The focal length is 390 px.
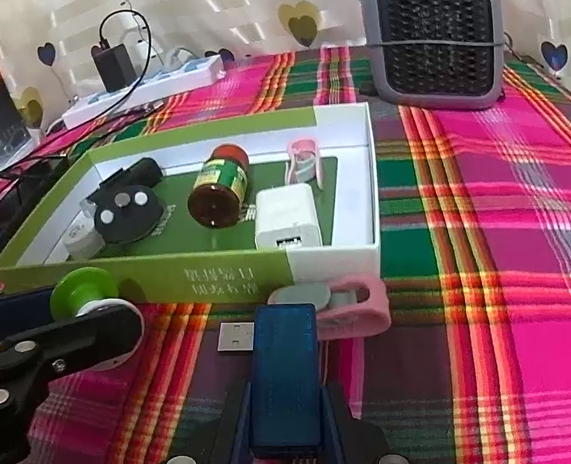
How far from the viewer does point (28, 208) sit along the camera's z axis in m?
0.330

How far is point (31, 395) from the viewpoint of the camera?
0.082 metres

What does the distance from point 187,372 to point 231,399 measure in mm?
71

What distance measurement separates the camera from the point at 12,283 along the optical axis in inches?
8.10

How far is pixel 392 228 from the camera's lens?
207mm

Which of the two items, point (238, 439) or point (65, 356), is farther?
point (65, 356)

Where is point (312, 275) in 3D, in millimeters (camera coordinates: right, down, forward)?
(12, 18, 162)

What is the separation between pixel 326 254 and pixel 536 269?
111 millimetres

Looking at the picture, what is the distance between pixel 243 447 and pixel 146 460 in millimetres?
76

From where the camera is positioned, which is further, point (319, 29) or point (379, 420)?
point (319, 29)

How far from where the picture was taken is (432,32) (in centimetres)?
26.6

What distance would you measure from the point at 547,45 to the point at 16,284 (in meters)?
0.668

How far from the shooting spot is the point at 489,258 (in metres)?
0.176

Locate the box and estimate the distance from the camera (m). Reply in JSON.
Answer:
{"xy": [222, 275], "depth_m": 0.170}

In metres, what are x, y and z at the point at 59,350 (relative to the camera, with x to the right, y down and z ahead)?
(-0.074, 0.036, 0.105)

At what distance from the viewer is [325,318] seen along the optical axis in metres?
0.149

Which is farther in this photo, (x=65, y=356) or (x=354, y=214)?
(x=354, y=214)

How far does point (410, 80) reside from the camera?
294 mm

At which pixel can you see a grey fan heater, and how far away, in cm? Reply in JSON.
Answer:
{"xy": [432, 39], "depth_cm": 26.9}
